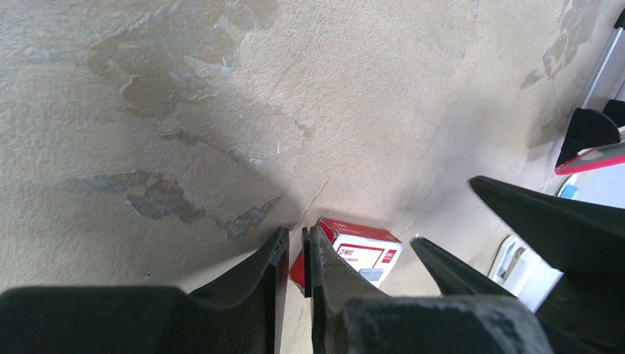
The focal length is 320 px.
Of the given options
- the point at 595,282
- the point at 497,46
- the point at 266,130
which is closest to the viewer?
the point at 266,130

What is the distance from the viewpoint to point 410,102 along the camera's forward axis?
0.549 feet

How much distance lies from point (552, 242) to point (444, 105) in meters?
0.098

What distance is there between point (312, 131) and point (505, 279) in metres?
0.424

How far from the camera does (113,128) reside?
9.0 cm

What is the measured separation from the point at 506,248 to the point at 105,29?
0.467m

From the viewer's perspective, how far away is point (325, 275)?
0.284ft

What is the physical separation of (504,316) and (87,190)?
107 mm

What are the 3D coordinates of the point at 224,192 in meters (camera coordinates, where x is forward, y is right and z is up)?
(0.122, -0.036, -0.005)

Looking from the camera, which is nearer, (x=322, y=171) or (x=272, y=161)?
(x=272, y=161)

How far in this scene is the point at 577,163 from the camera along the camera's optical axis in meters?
0.285

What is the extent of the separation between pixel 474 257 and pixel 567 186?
25.2 cm

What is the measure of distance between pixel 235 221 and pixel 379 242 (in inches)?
3.45

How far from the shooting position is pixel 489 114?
0.229m

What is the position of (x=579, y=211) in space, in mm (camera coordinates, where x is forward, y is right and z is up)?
(154, 129, -15)

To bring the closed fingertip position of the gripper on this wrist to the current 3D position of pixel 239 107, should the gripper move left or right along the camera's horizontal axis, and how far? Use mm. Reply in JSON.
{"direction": "left", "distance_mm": 19}

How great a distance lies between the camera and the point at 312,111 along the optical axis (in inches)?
5.14

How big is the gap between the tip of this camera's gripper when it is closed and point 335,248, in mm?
22

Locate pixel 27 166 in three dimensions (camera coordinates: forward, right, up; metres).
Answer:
(0.082, -0.076, 0.004)

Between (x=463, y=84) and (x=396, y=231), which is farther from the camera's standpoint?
(x=396, y=231)

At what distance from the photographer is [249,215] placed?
0.441 feet

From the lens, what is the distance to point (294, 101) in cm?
12.3

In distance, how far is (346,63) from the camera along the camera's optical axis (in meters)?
0.130

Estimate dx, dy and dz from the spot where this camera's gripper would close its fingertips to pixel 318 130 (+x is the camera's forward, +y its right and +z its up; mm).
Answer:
(-11, 8, 46)

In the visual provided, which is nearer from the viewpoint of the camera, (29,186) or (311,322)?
(29,186)

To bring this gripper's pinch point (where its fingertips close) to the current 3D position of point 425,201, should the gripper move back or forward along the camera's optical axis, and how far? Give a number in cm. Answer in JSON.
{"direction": "forward", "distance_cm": 7.9}

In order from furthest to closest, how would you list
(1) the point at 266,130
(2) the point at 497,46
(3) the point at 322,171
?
(2) the point at 497,46, (3) the point at 322,171, (1) the point at 266,130
